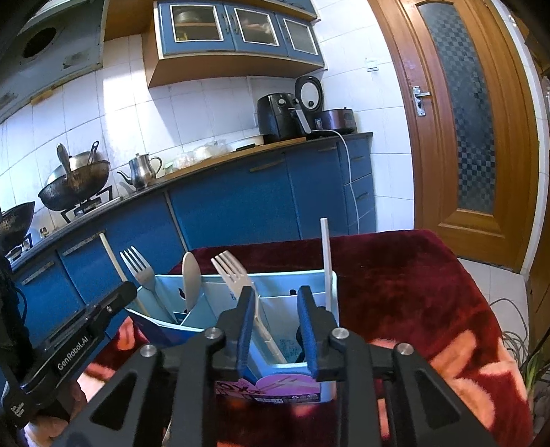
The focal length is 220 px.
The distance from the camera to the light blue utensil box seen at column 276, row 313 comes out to 17.4 cm.
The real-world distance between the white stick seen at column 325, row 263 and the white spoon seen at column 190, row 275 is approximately 10.9 cm.
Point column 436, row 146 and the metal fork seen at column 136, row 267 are 136.8 cm apart.
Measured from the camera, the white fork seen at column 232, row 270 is 15.5 cm away.
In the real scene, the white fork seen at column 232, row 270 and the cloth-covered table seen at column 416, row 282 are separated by 25.4 cm, point to point.
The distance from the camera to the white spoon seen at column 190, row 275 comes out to 16.8 cm.
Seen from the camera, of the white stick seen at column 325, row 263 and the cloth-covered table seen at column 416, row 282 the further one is the cloth-covered table.
